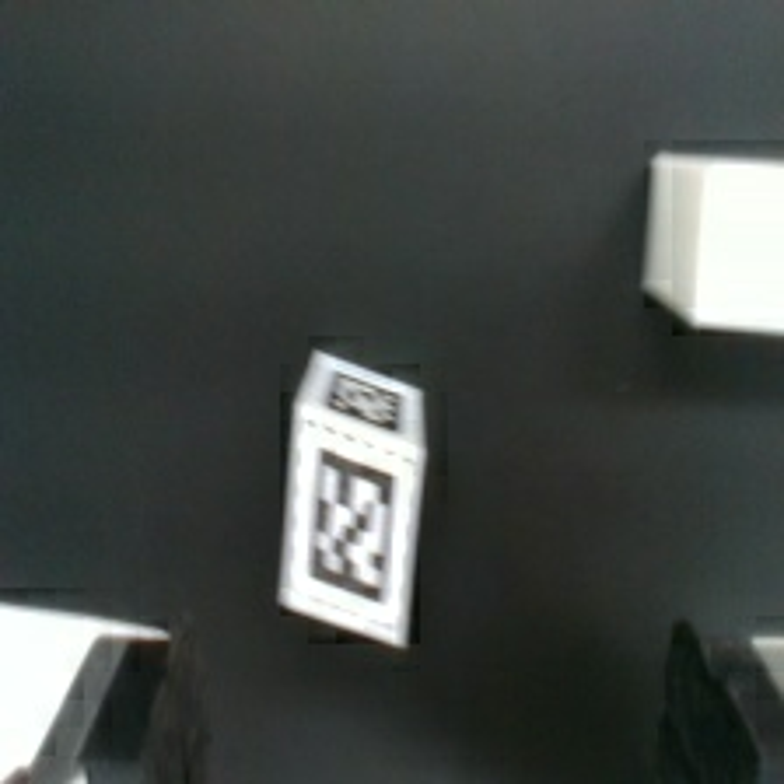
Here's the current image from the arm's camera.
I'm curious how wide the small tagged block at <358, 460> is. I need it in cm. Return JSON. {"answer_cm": 3.2}
